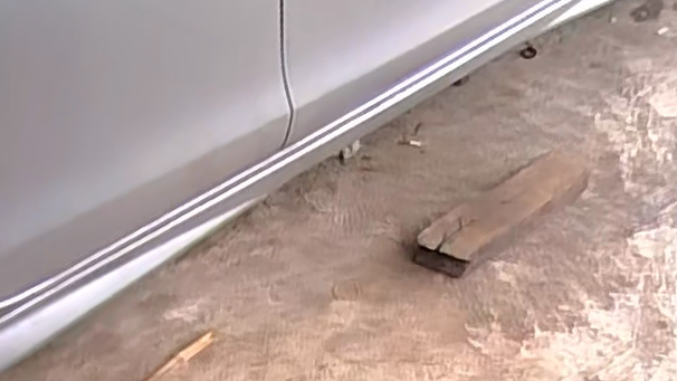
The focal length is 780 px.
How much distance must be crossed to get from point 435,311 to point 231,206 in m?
0.521

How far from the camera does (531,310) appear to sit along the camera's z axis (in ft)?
5.274

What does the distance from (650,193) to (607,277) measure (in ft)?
0.903

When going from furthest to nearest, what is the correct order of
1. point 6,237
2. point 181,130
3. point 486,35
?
point 486,35, point 181,130, point 6,237

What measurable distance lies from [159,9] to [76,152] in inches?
9.42

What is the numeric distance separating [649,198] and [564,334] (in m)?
0.444

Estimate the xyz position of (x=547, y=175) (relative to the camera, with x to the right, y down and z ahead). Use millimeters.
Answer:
(457, -30, 1735)

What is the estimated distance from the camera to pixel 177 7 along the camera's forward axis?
3.604 ft

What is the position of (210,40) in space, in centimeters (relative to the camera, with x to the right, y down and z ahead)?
(-19.0, -22.0, 115.6)

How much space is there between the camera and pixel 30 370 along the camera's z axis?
1.493 meters

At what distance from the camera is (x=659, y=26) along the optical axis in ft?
7.075

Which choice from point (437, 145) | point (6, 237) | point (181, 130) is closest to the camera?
point (6, 237)

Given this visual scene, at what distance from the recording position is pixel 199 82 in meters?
1.188

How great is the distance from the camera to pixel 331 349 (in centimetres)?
154.3

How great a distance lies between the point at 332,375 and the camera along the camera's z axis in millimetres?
1510

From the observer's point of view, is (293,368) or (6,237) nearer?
(6,237)

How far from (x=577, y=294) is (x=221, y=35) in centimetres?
92.8

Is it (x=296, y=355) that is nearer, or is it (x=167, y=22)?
(x=167, y=22)

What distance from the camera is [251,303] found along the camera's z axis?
1.621 meters

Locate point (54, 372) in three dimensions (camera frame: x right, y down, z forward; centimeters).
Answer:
(-56.1, 35.9, 151.2)

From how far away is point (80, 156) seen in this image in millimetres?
1132

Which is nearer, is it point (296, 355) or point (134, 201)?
point (134, 201)

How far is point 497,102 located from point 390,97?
62.4 cm
